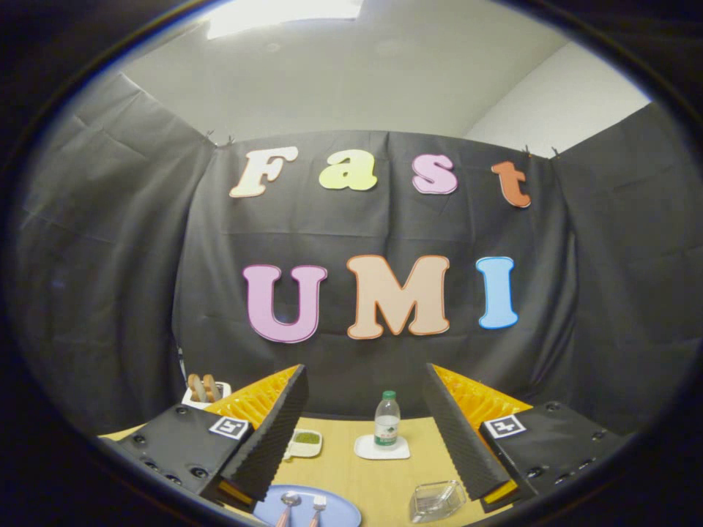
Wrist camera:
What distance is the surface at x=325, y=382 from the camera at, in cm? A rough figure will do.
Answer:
68 centimetres
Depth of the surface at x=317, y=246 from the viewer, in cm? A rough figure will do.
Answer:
78 centimetres
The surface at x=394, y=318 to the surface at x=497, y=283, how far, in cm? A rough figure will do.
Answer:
38 centimetres
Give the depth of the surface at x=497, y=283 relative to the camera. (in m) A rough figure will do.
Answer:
0.69 metres
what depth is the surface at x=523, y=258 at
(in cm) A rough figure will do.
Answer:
70 centimetres
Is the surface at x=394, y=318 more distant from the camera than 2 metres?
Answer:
No
